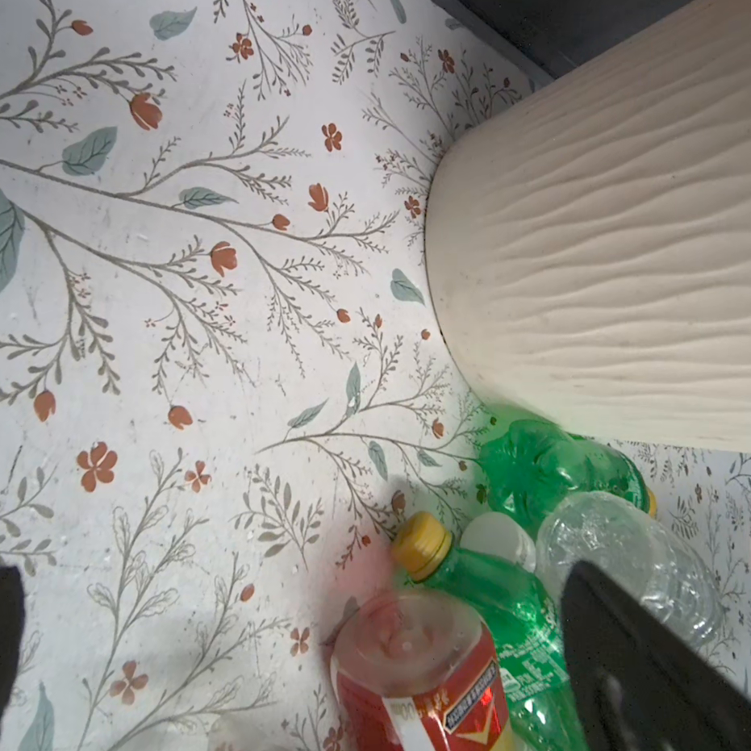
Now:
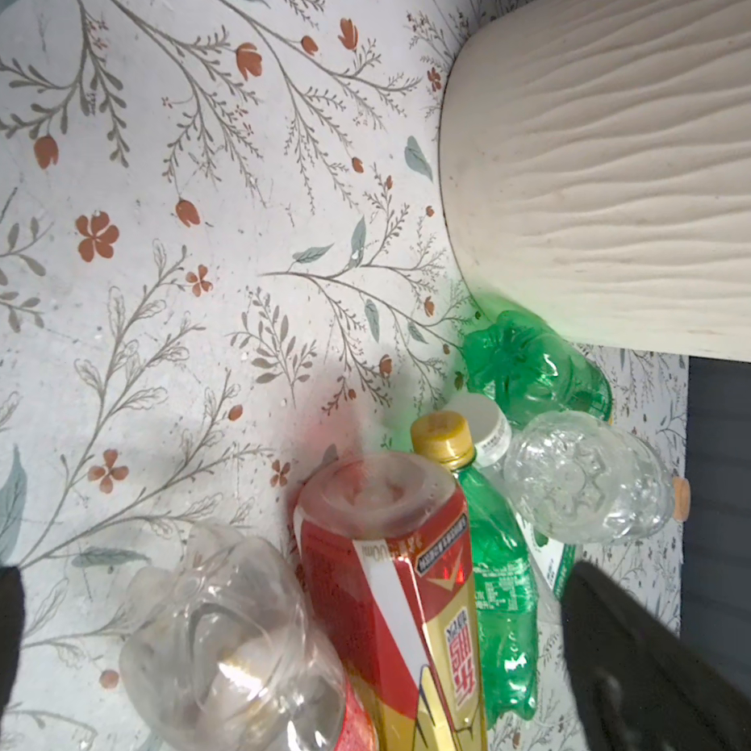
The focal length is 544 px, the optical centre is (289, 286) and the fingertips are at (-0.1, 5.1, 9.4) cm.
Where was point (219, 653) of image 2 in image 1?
out of view
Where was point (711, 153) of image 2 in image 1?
[677, 282]
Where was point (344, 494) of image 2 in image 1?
[377, 642]
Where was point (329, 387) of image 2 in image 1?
[341, 540]
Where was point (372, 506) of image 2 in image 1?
[406, 654]
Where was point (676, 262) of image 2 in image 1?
[667, 380]
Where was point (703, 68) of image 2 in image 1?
[655, 201]
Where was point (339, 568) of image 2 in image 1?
[376, 722]
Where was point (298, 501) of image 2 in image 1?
[331, 654]
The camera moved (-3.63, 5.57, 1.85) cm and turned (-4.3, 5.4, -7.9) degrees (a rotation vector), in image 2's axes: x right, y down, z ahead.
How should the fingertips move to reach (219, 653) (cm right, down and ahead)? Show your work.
In image 1: out of view, so can't triangulate
Depth: about 16.6 cm
Right of the camera: about -2.2 cm
Down from the camera: about 10.5 cm
From the fingertips = (right, down, depth) - fingertips = (-2.2, 10.5, 16.6) - (-0.1, 5.1, 9.4) = (-2.1, 5.4, 7.2) cm
Would the fingertips close on that exact spot? no
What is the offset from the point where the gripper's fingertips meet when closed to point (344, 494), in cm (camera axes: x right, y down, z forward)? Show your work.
In image 1: (377, 642)
Lens distortion: small, but non-square pixels can throw off triangulation
Depth: about 24.0 cm
Right of the camera: about 2.4 cm
Down from the camera: about 8.6 cm
From the fingertips = (right, down, depth) - fingertips = (2.4, 8.6, 24.0) - (-0.1, 5.1, 9.4) = (2.5, 3.5, 14.6) cm
Would the fingertips close on that exact spot? no
